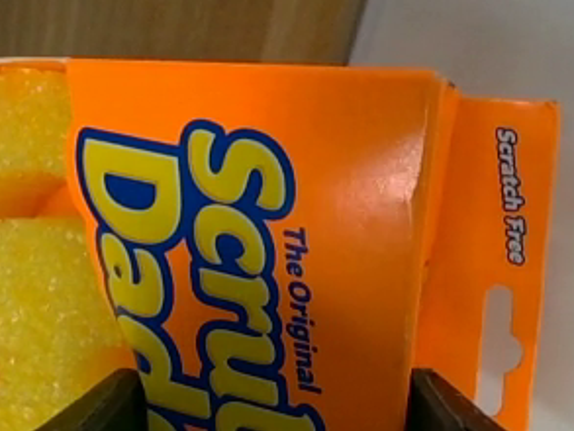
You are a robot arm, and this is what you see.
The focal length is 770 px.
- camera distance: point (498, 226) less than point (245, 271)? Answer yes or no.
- no
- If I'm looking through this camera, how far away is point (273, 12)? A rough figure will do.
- 8 in
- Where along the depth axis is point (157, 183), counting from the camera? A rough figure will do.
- 5 in
